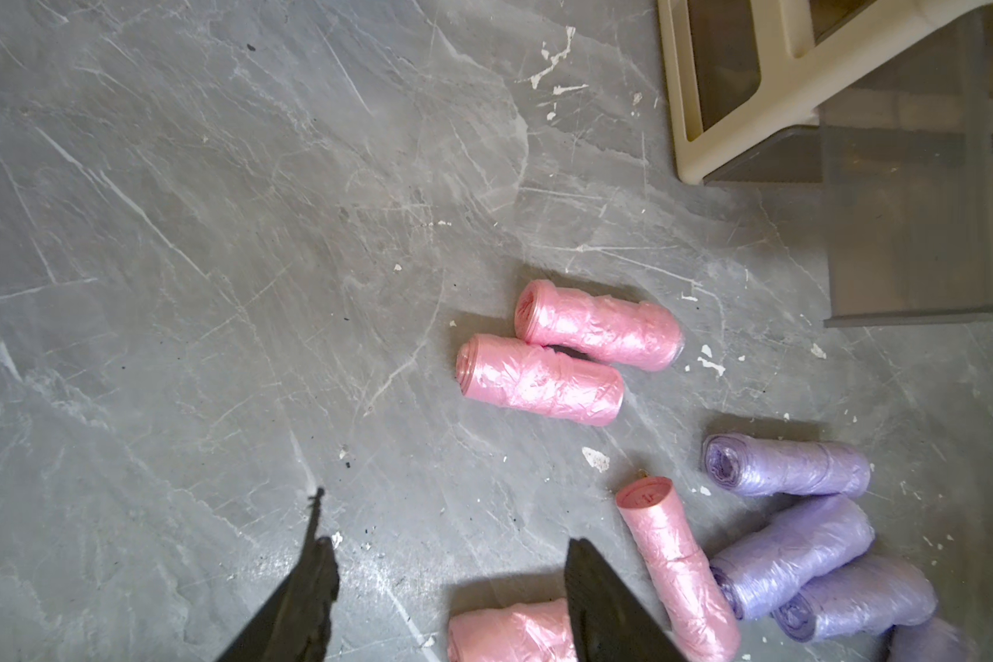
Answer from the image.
If you want to line up with the pink roll @ (507, 372), is it a left or a right move?
Right
Measured only along the gripper's pointing direction, how far away from the fingertips is the pink roll @ (507, 372)? Roughly is fine.
5 in
Checking alignment with the lilac roll @ (822, 533): does the arm go left or right?
Right
How far forward of the tool tip is the lilac roll @ (822, 533), along the tool axis? Roughly is fine.
4 in
